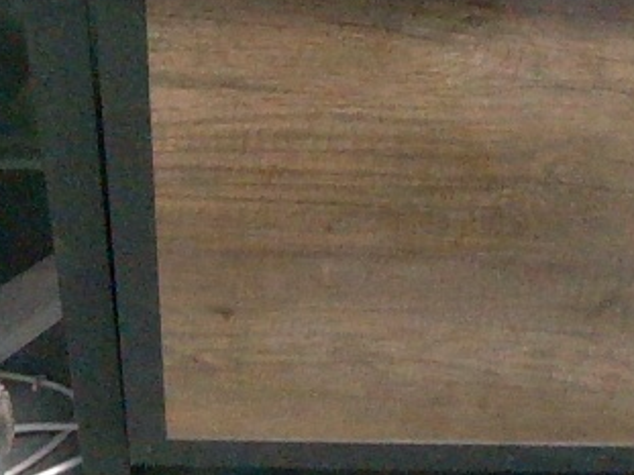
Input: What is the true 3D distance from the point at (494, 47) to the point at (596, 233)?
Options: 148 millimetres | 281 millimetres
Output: 148 millimetres
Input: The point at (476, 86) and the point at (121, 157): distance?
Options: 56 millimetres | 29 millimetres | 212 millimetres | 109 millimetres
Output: 212 millimetres
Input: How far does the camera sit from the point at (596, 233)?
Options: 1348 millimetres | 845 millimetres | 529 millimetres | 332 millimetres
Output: 529 millimetres
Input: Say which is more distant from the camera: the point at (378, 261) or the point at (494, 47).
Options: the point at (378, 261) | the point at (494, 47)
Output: the point at (378, 261)
